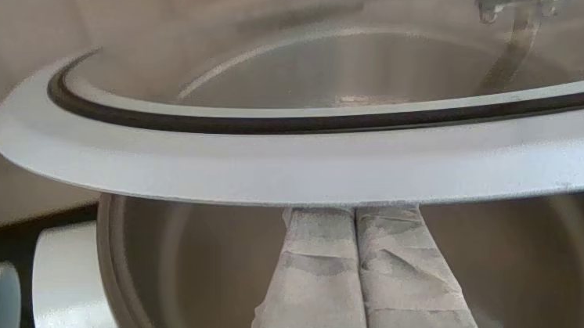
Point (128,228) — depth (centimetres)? 27.3 centimetres
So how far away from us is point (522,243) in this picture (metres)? 0.346 metres
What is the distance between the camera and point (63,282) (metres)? 0.269 metres
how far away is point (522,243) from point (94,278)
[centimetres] 27.3 centimetres
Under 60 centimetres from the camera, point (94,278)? yes
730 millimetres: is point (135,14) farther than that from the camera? no
